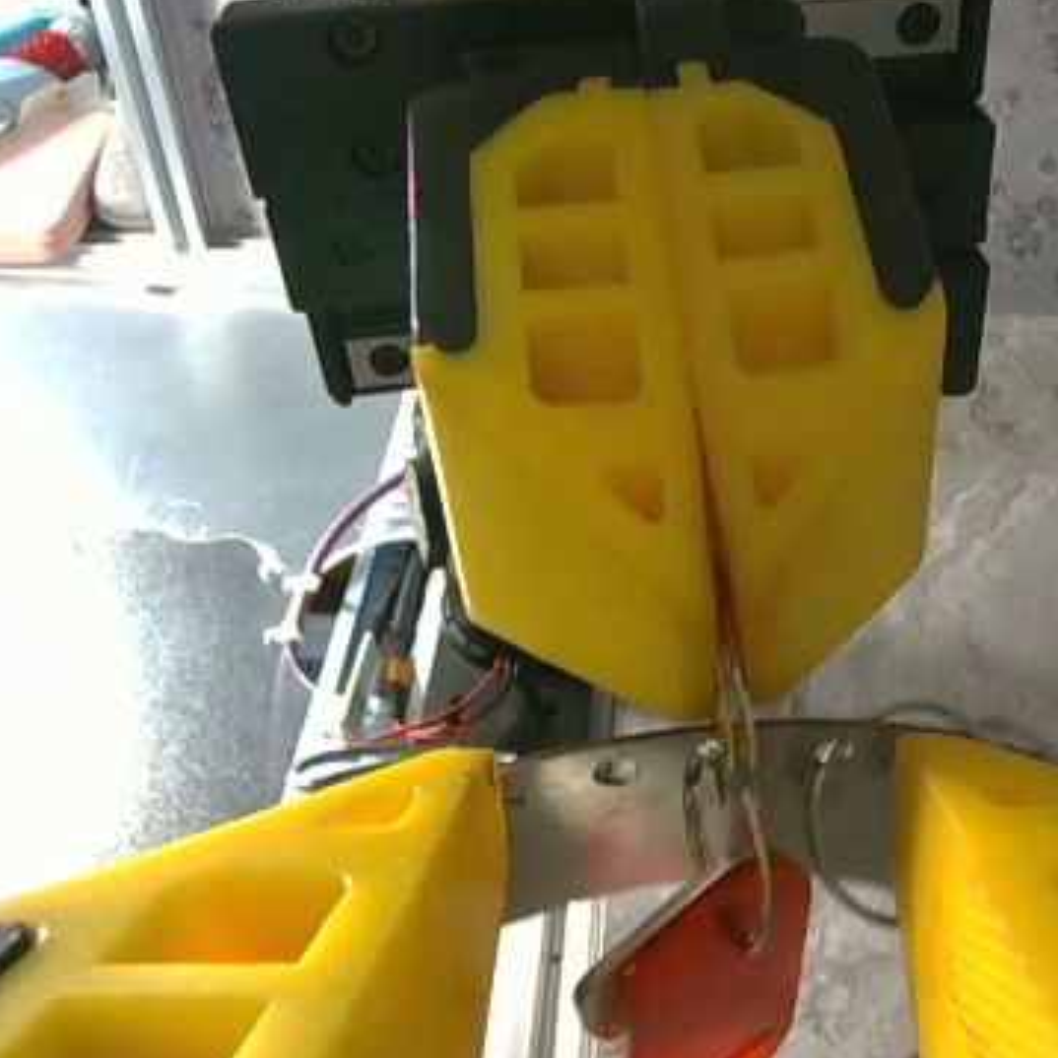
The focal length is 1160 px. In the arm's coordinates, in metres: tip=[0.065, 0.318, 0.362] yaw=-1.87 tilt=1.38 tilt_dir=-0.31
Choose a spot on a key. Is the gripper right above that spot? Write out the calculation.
Key: at (713, 982)
Where the gripper would land: (694, 851)
Gap right in the picture ≈ 0.004 m
Gap up in the picture ≈ -0.002 m
Picture right, in the arm's axes = (cos(yaw), sin(yaw)) = (cos(-1.87), sin(-1.87)) = (-0.295, -0.956)
Picture up, in the arm's axes = (-sin(yaw), cos(yaw)) = (0.956, -0.295)
Move = gap right · picture right + gap up · picture up = 0.004 · (-0.295, -0.956) + (-0.002) · (0.956, -0.295) = (-0.003, -0.003) m
Target = tip + move = (0.065, 0.318) + (-0.003, -0.003) = (0.062, 0.315) m
Length of the move = √((-0.003)² + (-0.003)²) = 0.004 m
Lined up (within 0.02 m)? 0.004 < 0.02, so yes
